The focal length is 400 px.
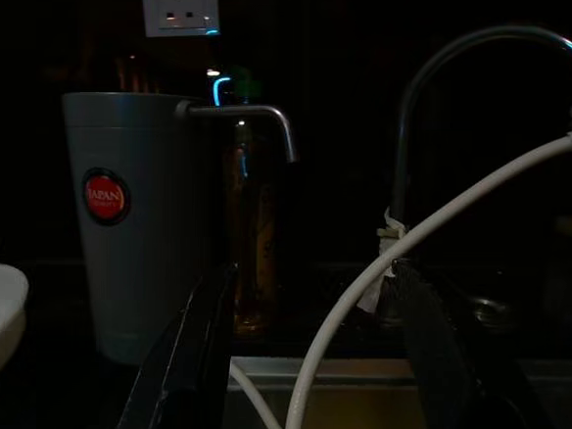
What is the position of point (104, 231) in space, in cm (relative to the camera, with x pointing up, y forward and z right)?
(-1.4, 33.1, -15.2)

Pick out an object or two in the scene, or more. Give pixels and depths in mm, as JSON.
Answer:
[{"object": "curved metal tap", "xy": [484, 35], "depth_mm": 335}, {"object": "white wall socket", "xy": [179, 7], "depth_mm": 426}]

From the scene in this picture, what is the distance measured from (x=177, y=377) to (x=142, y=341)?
32.2 cm

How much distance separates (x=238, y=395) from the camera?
14.82 inches

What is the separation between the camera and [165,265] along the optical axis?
0.344 metres

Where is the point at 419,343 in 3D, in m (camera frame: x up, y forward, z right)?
(-0.029, 0.087, 0.030)

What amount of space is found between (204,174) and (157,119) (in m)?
0.066

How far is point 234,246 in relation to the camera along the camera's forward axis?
39.7 cm

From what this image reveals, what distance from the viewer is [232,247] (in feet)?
1.302

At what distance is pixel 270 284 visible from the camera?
0.423 m

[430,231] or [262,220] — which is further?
[262,220]

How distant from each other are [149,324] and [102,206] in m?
0.113

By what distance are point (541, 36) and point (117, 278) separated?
40.5cm

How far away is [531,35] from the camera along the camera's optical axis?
320mm

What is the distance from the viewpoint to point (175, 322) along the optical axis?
3.01 inches

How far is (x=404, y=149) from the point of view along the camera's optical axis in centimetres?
39.1

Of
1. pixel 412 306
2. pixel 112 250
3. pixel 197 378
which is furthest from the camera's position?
pixel 112 250

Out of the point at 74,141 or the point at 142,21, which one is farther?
the point at 142,21
